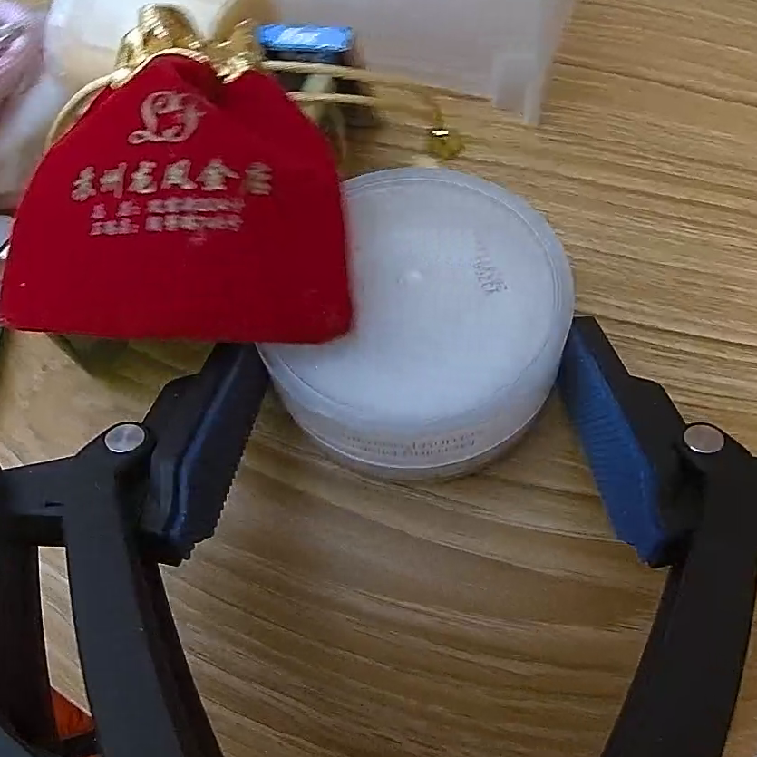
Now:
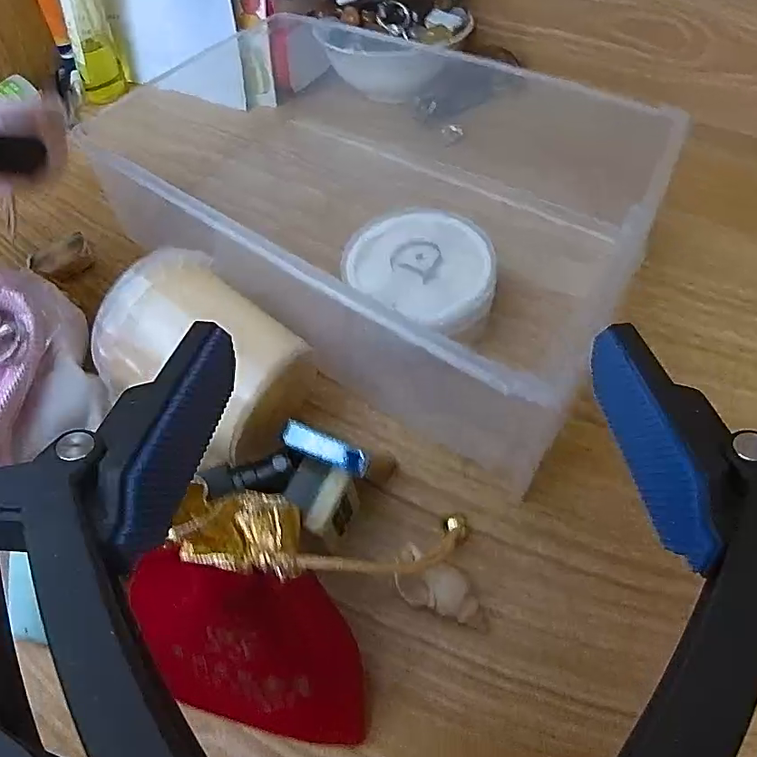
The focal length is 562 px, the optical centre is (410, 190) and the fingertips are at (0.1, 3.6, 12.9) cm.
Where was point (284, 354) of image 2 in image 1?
out of view
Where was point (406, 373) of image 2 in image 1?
out of view
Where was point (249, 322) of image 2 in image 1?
out of view
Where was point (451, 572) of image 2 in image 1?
[443, 168]
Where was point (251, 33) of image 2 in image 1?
out of view
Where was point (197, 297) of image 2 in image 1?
out of view
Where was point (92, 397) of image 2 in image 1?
[59, 101]
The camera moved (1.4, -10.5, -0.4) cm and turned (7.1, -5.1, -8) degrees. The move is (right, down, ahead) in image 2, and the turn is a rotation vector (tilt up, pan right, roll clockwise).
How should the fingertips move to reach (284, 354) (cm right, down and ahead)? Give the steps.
Same point in image 1: out of view, so can't triangulate
Depth ≈ 17.8 cm
Right of the camera ≈ -4.2 cm
Down from the camera ≈ 5.5 cm
Offset = (right, down, depth) - fingertips = (-4.2, 5.5, 17.8) - (0.1, 3.6, 12.9) = (-4.3, 1.9, 4.9) cm
Between the fingers? no
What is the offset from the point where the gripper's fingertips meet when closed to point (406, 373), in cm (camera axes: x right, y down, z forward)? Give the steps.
Same point in image 1: out of view, so can't triangulate
Depth ≈ 17.1 cm
Right of the camera ≈ -0.1 cm
Down from the camera ≈ 5.8 cm
Offset = (right, down, depth) - fingertips = (-0.1, 5.8, 17.1) - (0.1, 3.6, 12.9) = (-0.2, 2.2, 4.2) cm
Between the fingers? no
